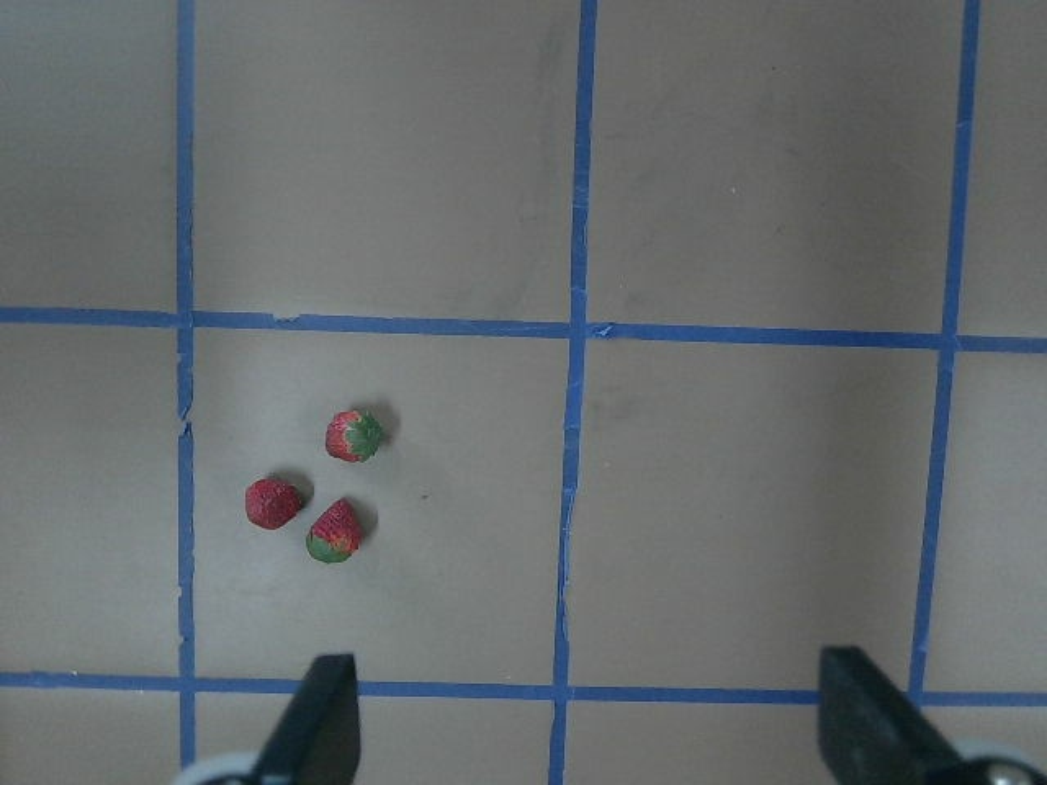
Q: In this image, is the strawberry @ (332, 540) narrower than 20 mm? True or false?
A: False.
